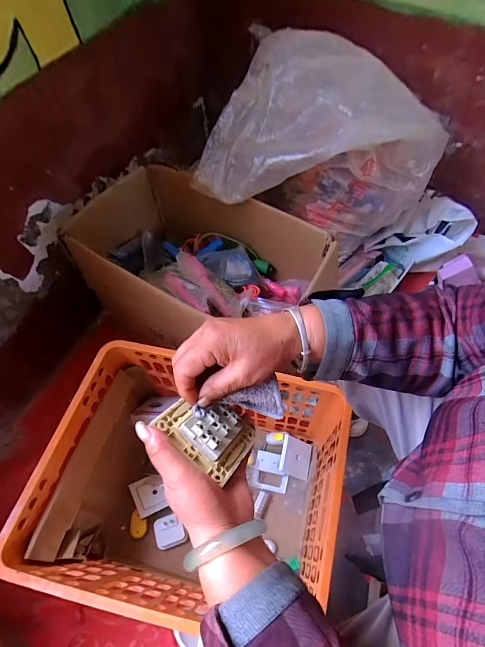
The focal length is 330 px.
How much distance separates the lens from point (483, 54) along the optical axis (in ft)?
2.764

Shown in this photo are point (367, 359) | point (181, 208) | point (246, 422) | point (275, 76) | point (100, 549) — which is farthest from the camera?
point (181, 208)

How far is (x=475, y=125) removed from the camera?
0.947 m

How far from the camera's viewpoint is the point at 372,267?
1010 mm

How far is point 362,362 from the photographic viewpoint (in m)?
0.311

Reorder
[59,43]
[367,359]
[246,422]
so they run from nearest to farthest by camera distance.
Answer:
1. [367,359]
2. [246,422]
3. [59,43]

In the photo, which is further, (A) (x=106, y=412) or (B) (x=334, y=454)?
(A) (x=106, y=412)

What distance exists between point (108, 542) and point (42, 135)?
2.856 ft

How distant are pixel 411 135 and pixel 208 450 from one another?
2.473 ft

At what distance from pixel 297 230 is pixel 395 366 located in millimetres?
580

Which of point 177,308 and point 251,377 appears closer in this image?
point 251,377

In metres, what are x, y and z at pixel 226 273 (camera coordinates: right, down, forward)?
(-0.029, -0.100, 0.870)

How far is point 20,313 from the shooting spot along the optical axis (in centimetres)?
83.6

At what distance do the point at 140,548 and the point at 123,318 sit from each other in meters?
0.551

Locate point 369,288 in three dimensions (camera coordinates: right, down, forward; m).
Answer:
(0.389, -0.081, 0.981)

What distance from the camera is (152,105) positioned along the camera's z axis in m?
1.104

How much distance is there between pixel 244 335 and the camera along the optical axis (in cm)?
27.9

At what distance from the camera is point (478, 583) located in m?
0.161

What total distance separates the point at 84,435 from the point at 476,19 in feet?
3.916

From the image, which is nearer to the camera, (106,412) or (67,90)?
(106,412)

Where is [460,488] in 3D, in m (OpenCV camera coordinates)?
(0.163, 0.125, 0.207)

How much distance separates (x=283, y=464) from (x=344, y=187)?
0.670m

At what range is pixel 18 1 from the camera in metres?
0.787
